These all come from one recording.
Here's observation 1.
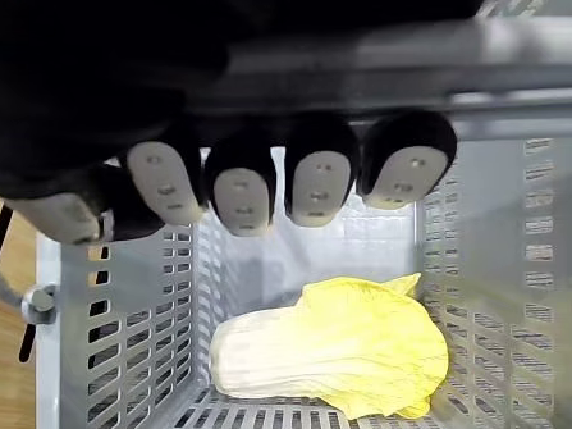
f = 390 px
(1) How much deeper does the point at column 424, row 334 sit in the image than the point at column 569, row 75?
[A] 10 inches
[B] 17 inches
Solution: A
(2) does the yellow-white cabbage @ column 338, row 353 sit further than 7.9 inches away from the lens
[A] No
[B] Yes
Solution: B
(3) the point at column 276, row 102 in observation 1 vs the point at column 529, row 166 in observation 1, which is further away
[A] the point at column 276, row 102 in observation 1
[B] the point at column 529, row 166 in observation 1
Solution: B
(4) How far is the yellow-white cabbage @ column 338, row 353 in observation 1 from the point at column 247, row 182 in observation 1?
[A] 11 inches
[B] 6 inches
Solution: A
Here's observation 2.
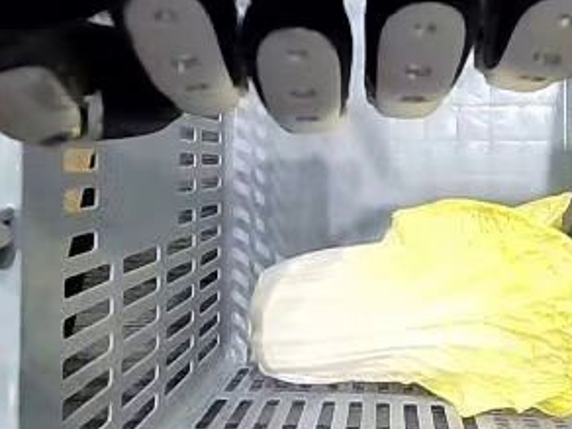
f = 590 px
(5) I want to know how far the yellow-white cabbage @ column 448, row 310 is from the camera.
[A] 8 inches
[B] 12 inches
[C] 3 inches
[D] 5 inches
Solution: B
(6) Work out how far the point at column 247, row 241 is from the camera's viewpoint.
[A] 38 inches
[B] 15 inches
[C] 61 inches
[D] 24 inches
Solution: B
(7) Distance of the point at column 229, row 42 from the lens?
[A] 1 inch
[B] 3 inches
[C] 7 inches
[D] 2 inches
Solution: B
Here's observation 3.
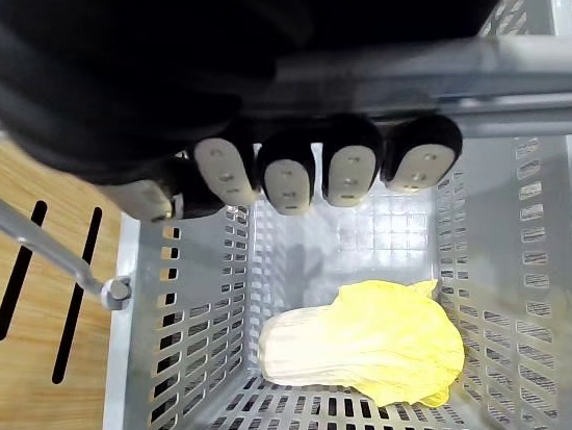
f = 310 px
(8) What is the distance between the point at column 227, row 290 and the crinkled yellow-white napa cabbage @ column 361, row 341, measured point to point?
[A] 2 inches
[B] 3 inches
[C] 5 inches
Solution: C
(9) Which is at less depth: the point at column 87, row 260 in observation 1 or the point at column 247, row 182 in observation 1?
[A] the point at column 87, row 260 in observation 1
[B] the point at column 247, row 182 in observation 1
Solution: B
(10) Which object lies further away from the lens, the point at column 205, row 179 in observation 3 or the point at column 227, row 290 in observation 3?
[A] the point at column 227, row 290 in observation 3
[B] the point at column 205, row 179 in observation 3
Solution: A
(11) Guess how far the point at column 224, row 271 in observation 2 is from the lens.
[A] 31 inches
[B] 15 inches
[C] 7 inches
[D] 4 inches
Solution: B
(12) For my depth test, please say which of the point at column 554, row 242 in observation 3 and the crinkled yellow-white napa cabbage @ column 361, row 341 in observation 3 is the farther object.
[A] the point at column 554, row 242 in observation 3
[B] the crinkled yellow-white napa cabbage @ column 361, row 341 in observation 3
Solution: B
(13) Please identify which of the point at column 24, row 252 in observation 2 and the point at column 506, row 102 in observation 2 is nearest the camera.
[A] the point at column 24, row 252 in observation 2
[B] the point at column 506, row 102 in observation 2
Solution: A
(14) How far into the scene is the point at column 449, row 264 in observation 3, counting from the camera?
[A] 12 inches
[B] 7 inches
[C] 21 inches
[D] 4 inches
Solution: A
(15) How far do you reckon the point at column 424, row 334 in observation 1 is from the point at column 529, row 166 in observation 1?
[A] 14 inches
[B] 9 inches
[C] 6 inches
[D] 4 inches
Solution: C
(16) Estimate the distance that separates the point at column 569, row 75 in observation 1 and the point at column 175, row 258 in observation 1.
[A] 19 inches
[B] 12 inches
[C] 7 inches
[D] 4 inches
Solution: B
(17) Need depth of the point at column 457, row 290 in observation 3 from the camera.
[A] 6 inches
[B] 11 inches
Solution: B
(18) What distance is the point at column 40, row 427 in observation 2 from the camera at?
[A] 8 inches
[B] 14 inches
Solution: A
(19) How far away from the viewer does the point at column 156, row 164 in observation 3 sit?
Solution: 3 inches
